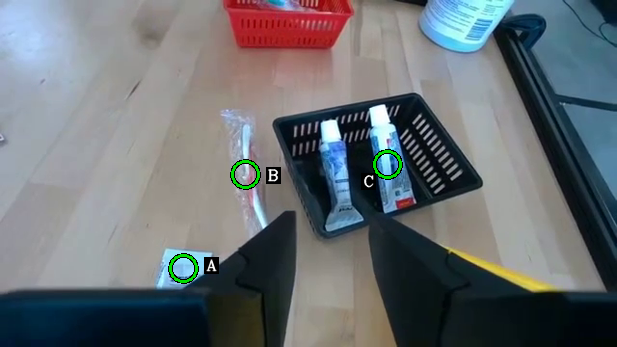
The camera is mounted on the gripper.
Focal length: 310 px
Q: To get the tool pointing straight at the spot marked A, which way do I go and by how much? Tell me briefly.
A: About 4.1 in to the left and 3.8 in down.
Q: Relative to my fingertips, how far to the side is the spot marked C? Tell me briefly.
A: 2.4 in to the right, roughly.
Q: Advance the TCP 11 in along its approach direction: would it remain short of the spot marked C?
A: No.
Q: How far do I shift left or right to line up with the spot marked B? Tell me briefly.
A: For the spot marked B: 2.7 in to the left.
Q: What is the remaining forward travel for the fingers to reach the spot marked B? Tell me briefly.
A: Roughly 7.1 in.
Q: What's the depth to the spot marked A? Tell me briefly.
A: 9.4 in.
